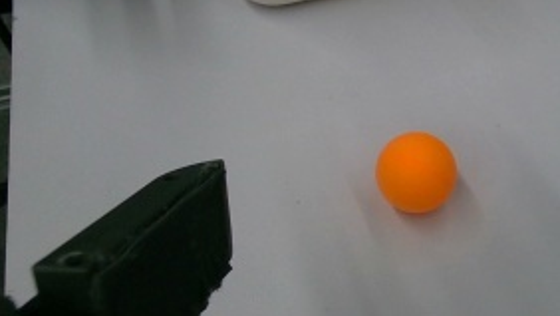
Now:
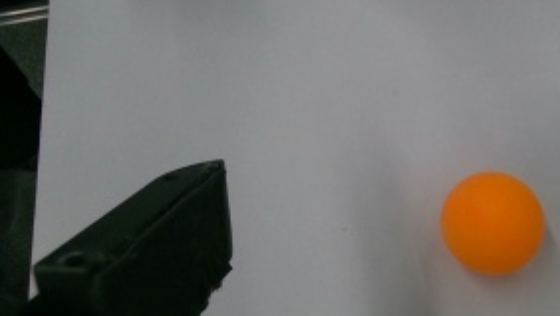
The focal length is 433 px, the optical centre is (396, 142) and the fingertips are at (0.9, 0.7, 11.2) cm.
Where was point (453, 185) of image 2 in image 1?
[383, 146]
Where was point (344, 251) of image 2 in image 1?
[299, 218]
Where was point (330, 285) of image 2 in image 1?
[291, 246]
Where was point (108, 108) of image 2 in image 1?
[75, 132]
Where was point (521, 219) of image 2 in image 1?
[437, 158]
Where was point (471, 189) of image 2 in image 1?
[397, 144]
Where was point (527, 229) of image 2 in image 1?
[442, 165]
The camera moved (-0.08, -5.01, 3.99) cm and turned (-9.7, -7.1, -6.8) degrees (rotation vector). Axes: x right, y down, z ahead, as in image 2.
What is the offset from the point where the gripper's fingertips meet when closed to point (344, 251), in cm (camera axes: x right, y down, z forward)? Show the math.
Match in image 1: (299, 218)
Lens distortion: small
Without the rotation = (299, 218) rotated by (9.7, 7.1, 6.8) degrees = (351, 135)
Disparity in y = 135 - 251 = -116 px
Pixels from centre = 135 - 142 = -7 px
Depth = (focal length × move down - pixels from centre × move ahead) / disparity = (433 × (-5.01) - (-7) × 3.99) / (-116) = (-2169.33 - (-27.93)) / (-116) = -2141.4 / (-116) = 18.5 cm
Right of the camera = (x - centre x) × depth / focal length = (344 - 396) × 18.5 / 433 = -2.2 cm
Down from the camera = (y - centre y) × depth / focal length = (251 - 142) × 18.5 / 433 = 4.7 cm
Offset = (right, down, depth) - fingertips = (-2.2, 4.7, 18.5) - (0.9, 0.7, 11.2) = (-3.1, 4.0, 7.3) cm
If I closed now, would that point be between the fingertips? no
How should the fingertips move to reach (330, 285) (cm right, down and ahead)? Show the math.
Match in image 1: (291, 246)
Lens distortion: small
Without the rotation = (291, 246) rotated by (9.7, 7.1, 6.8) degrees = (341, 160)
Disparity in y = 160 - 285 = -125 px
Pixels from centre = 160 - 142 = 18 px
Depth = (focal length × move down - pixels from centre × move ahead) / disparity = (433 × (-5.01) - 18 × 3.99) / (-125) = (-2169.33 - 71.82) / (-125) = -2241.15 / (-125) = 17.9 cm
Right of the camera = (x - centre x) × depth / focal length = (330 - 396) × 17.9 / 433 = -2.7 cm
Down from the camera = (y - centre y) × depth / focal length = (285 - 142) × 17.9 / 433 = 5.9 cm
Offset = (right, down, depth) - fingertips = (-2.7, 5.9, 17.9) - (0.9, 0.7, 11.2) = (-3.6, 5.2, 6.7) cm
If I closed now, would that point be between the fingertips? no
